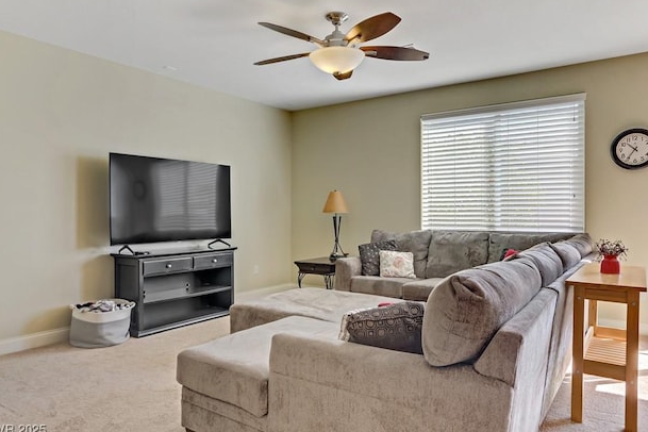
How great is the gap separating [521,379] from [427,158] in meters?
4.18

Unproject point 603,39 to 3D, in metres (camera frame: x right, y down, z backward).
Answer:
(2.41, -1.51, -3.78)

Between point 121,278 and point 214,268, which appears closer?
point 121,278

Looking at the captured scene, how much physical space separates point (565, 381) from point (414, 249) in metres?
2.14

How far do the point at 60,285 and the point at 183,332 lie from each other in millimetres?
1176

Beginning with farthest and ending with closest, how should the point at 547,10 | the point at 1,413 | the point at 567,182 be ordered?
the point at 567,182 → the point at 547,10 → the point at 1,413

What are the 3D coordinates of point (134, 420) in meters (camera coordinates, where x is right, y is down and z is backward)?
(-1.05, 1.14, -2.46)

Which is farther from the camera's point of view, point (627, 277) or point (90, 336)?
point (90, 336)

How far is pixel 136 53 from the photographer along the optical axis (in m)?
4.14

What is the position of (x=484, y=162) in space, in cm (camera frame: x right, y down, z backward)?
(182, -61, -498)

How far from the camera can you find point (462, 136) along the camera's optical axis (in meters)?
5.13

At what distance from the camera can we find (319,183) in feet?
20.8

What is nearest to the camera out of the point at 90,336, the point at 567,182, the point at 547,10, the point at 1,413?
the point at 1,413

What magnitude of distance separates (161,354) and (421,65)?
3616mm

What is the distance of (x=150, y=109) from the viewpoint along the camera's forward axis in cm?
472

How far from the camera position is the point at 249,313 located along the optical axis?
3244 millimetres

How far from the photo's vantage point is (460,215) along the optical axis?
513 cm

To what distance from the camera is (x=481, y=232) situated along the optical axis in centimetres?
471

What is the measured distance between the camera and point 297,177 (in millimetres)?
6569

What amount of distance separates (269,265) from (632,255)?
13.9 ft

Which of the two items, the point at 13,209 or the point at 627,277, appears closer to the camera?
the point at 627,277

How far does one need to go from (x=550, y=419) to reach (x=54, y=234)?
4089 millimetres

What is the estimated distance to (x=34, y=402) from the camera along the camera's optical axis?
2693 mm
